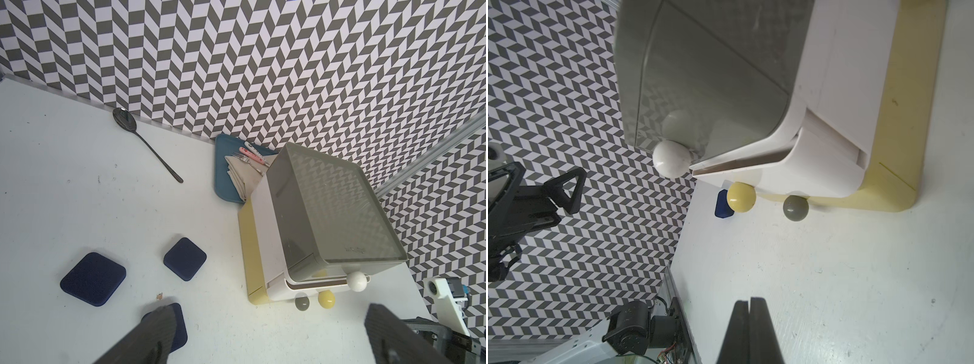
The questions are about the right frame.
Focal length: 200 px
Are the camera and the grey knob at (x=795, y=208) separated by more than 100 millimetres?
Yep.

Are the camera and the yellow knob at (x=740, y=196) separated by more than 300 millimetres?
Nope.

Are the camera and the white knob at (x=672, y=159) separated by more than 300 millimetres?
Nope.

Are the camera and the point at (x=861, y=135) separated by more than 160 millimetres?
Nope.

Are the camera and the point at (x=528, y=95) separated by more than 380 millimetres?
Yep.

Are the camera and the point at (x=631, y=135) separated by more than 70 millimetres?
Yep.

